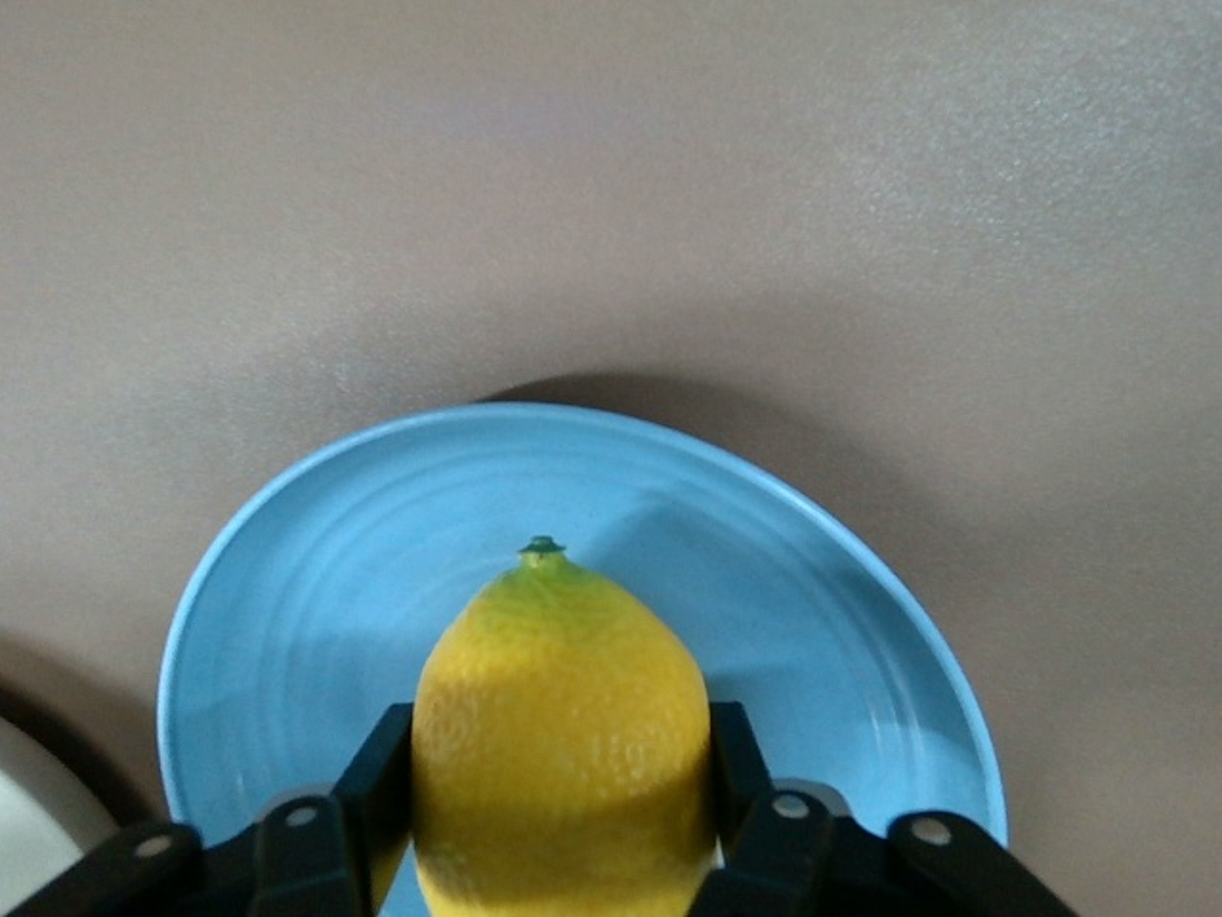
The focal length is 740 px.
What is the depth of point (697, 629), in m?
0.171
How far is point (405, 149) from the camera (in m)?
0.170
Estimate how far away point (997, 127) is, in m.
0.146
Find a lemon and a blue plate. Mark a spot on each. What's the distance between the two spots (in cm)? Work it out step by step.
Lemon: pixel (562, 801), depth: about 12.1 cm
Blue plate: pixel (325, 593), depth: about 18.9 cm
Offset in the image plane: about 6.9 cm
Depth offset = 18.9 - 12.1 = 6.8 cm
Total distance = sqrt(offset in the image plane^2 + depth offset^2) = sqrt(6.9^2 + 6.8^2) = 9.7 cm
